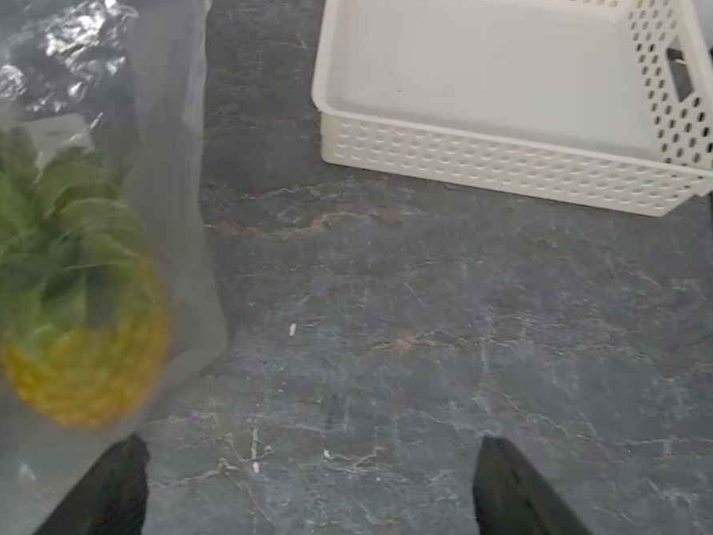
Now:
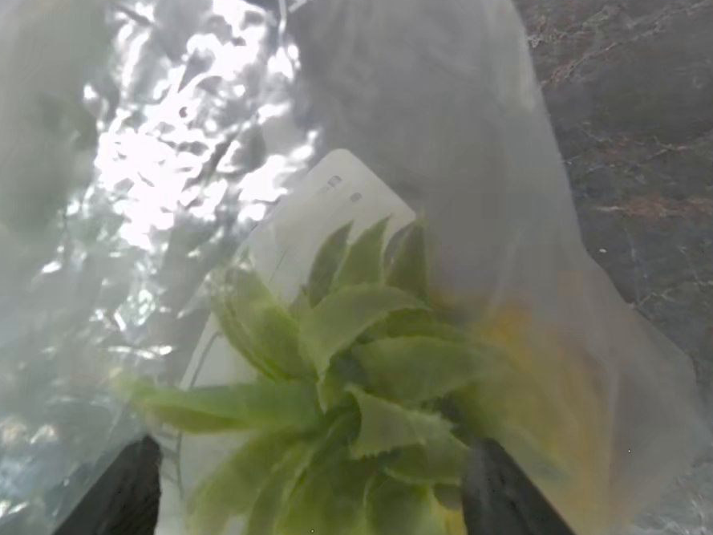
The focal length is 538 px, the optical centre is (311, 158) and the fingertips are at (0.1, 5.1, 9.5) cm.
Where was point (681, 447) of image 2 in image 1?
[210, 361]
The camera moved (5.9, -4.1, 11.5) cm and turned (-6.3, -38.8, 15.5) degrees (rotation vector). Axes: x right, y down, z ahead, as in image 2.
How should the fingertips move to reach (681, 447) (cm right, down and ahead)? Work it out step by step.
In image 1: (210, 361)
Lens distortion: small
With the camera's turn undone = (210, 361) rotated by (6.3, 38.8, -15.5) degrees = (652, 286)
Shift in y = 286 − 447 = -161 px
Pixels from centre = 286 − 158 = 128 px
Depth = (focal length × move down − pixels from centre × move ahead) ÷ shift = (538 × (-4.1) − 128 × 11.5) ÷ (-161) = (-2205.8 − 1472) ÷ (-161) = -3677.8 ÷ (-161) = 22.8 cm
Right of the camera ≈ 15.7 cm
Down from the camera ≈ 11.4 cm
Offset = (right, down, depth) − fingertips = (15.7, 11.4, 22.8) − (0.1, 5.1, 9.5) = (15.6, 6.3, 13.3) cm
If I closed now, would that point be between the fingertips? no
